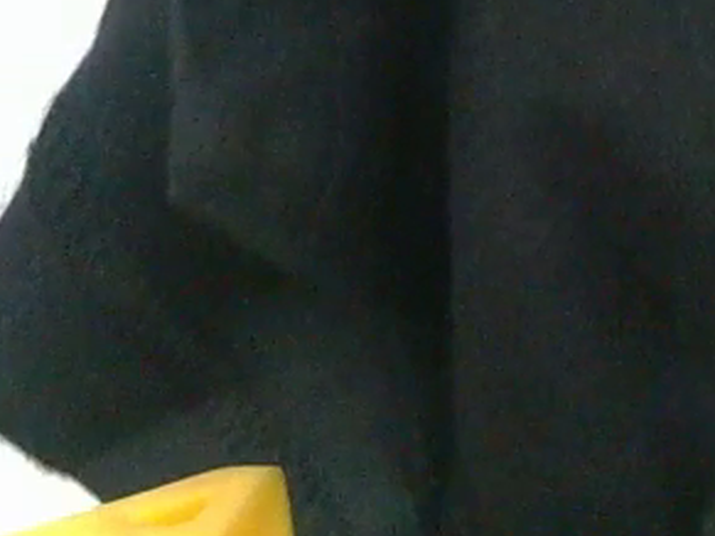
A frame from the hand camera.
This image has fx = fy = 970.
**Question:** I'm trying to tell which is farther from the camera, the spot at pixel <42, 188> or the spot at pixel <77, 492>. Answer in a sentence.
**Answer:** Measured from the camera, the farther of the spot at pixel <42, 188> and the spot at pixel <77, 492> is the spot at pixel <77, 492>.

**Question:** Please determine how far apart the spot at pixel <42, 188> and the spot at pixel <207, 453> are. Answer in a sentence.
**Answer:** Measured in 3D, the distance from the spot at pixel <42, 188> to the spot at pixel <207, 453> is 3.1 cm.

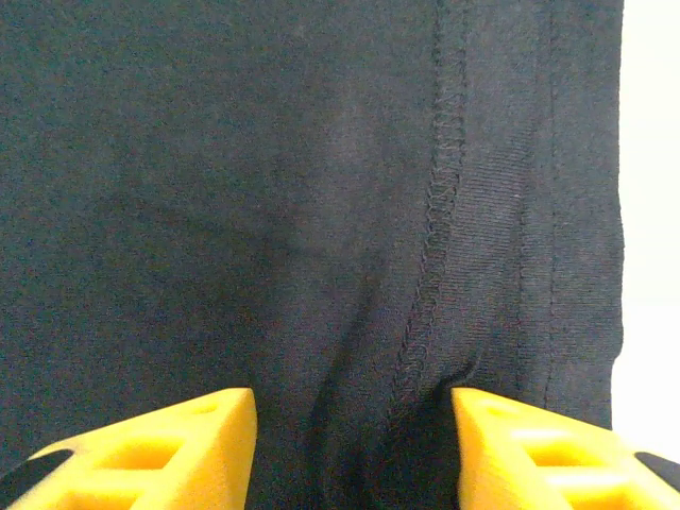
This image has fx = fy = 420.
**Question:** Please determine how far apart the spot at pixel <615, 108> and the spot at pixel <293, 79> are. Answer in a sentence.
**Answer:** Measured in 3D, the distance from the spot at pixel <615, 108> to the spot at pixel <293, 79> is 7.0 cm.

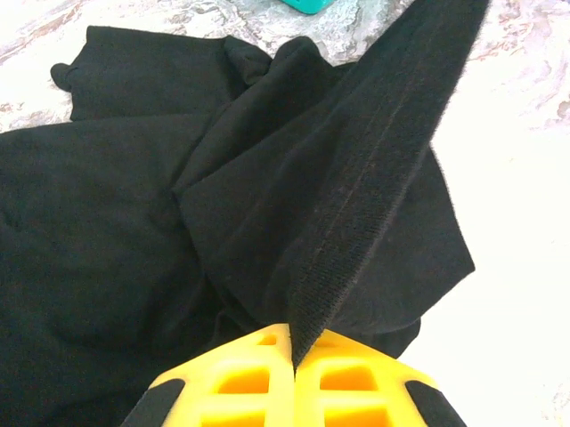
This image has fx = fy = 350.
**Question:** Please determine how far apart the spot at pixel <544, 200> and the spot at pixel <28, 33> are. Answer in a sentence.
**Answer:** Measured in 3D, the distance from the spot at pixel <544, 200> to the spot at pixel <28, 33> is 53.2 cm.

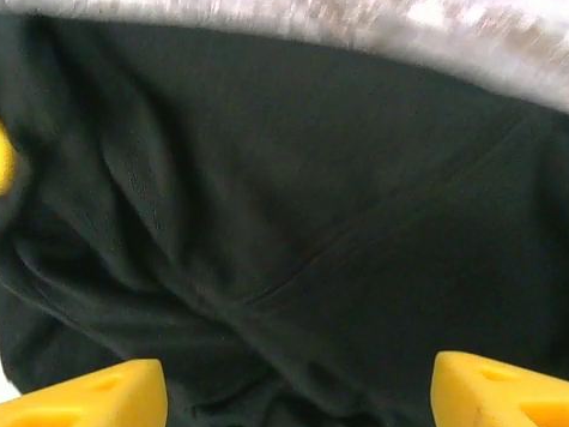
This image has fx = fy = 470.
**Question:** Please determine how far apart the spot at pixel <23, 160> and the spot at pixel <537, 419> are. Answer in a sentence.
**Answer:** Measured in 3D, the distance from the spot at pixel <23, 160> to the spot at pixel <537, 419> is 11.9 cm.

